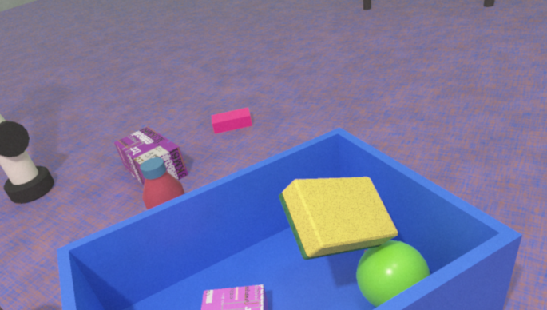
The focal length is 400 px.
camera to the surface at <174, 200> distance pls
Reply in plain English.
=> The surface at <174, 200> sits 18.6 in from the camera.
Less than 70 in between the lens and the block located at <231, 121>?
=> yes
How far does the box located at <148, 149> lie from the point of view of this shot? Reply in plain English.
=> The distance from the camera to the box located at <148, 149> comes out to 28.0 in.
Give me the range from the camera to the sponge located at <335, 216>. Reply in plain English.
=> In this image, the depth of the sponge located at <335, 216> is roughly 14.9 in.
How far back from the surface at <303, 238> is the surface at <532, 140> along the optical axis? Reply in plain English.
=> Seen from the camera, the surface at <532, 140> lies further off than the surface at <303, 238> by about 11.9 in.
